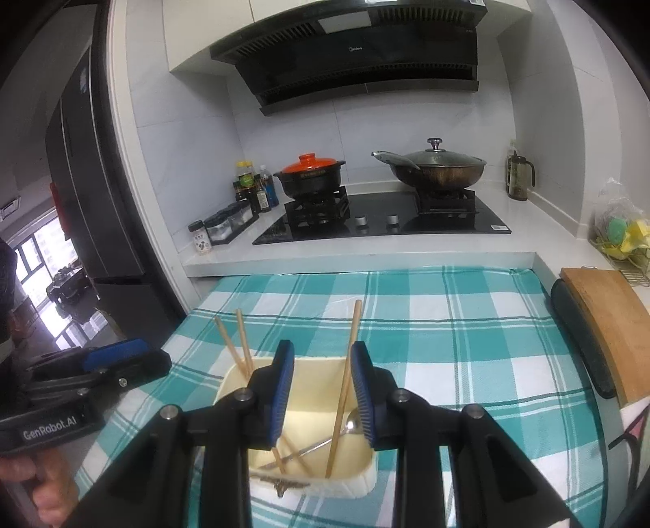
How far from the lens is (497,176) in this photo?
799 mm

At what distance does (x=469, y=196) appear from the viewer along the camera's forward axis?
629 mm

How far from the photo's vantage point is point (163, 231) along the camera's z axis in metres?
0.664

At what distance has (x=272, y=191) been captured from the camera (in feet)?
3.524

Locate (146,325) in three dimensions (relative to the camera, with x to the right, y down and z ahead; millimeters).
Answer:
(-843, 214, 986)

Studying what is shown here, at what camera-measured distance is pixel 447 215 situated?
64.7 centimetres

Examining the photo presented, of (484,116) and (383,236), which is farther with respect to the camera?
(484,116)

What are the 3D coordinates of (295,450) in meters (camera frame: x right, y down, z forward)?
(-0.031, 0.212, 0.260)

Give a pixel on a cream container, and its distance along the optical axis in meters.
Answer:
(354, 483), 0.143 meters

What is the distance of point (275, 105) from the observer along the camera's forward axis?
81.5cm

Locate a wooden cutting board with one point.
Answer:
(609,321)

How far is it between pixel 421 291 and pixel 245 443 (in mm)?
484

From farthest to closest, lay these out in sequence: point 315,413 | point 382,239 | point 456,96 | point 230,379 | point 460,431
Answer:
1. point 456,96
2. point 382,239
3. point 315,413
4. point 230,379
5. point 460,431

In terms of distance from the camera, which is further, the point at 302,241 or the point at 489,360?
the point at 302,241

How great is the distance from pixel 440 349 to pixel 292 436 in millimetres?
260

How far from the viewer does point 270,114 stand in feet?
2.839

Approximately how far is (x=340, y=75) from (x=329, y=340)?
0.882 m

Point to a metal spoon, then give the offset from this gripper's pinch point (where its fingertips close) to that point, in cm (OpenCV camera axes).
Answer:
(350, 427), offset (3.6, 14.5, 14.3)

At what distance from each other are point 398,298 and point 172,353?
1.655 ft

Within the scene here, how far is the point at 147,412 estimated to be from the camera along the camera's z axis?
33.3 centimetres
